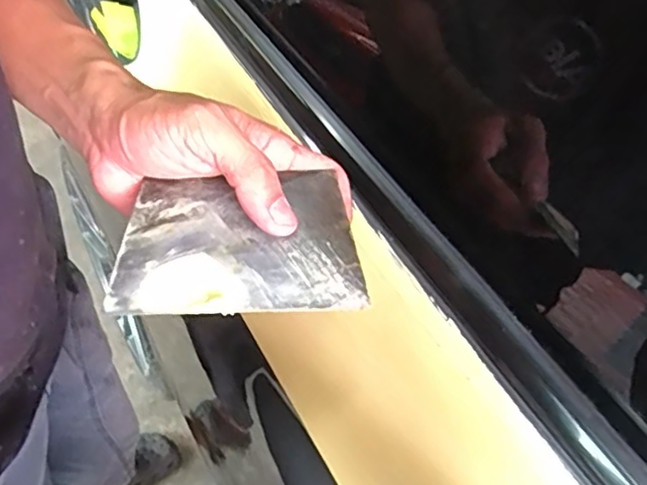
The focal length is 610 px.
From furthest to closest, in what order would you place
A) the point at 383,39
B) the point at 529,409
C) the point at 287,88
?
the point at 383,39 → the point at 287,88 → the point at 529,409

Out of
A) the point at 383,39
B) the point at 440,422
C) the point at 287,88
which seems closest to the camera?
the point at 440,422

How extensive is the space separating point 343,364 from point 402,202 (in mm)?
111

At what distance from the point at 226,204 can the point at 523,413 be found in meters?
0.182

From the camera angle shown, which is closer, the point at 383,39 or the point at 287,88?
the point at 287,88

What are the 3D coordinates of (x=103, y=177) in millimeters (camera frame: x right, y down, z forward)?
(-118, -35, 327)

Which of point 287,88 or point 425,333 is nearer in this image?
point 425,333

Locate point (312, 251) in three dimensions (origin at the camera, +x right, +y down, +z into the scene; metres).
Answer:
(-0.005, 0.004, 0.302)

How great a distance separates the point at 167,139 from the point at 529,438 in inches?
8.93

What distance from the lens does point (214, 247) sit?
300 mm

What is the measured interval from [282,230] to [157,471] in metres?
1.104

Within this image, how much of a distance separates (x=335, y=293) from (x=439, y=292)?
7.7 cm

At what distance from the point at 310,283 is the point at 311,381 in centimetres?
14.8

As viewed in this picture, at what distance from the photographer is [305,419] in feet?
1.423

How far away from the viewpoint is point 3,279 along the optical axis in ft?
1.162

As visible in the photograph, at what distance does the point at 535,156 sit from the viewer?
15.93 inches

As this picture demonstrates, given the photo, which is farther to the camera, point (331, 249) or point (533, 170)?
point (533, 170)

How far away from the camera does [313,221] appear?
1.023 feet

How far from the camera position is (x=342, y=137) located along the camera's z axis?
0.405 meters

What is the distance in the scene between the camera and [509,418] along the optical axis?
11.99 inches

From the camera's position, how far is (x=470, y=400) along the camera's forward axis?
320 mm

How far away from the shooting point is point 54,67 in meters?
0.347

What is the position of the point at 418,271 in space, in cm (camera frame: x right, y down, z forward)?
(5.5, 1.6, 35.0)
